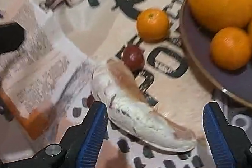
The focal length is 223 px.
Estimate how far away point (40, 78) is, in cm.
20.7
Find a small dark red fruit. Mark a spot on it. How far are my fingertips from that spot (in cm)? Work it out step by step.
Where the fingertips would meet: pixel (155, 115), depth ≈ 12.9 cm
Small dark red fruit: pixel (133, 57), depth ≈ 20.6 cm
Forward = object depth - fingertip depth = 20.6 - 12.9 = 7.7 cm
Right of the fingertips ≈ -2.0 cm
Down from the fingertips ≈ -3.3 cm
Total distance = sqrt(forward^2 + right^2 + down^2) = sqrt(7.7^2 + (-2.0)^2 + (-3.3)^2) = 8.6 cm
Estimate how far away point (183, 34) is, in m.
0.206
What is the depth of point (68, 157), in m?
0.074
